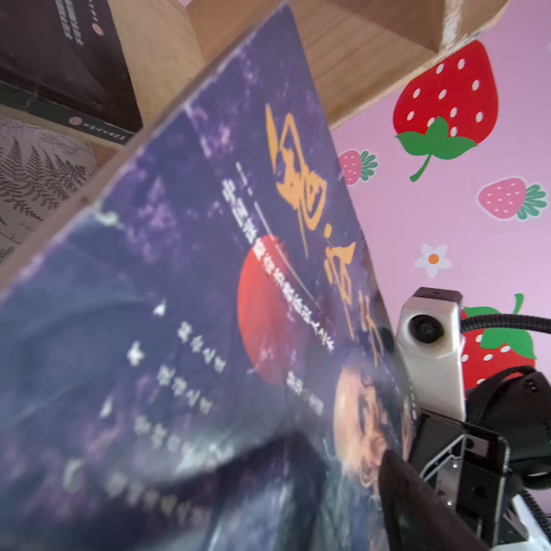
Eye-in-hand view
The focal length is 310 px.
Reaching the dark book at (35, 54) means the fingers travel 0.108 meters to the left, 0.116 meters up and 0.120 meters forward.
The side-to-side move that centers the gripper on the cover at (209, 251) is 0.011 meters to the left.
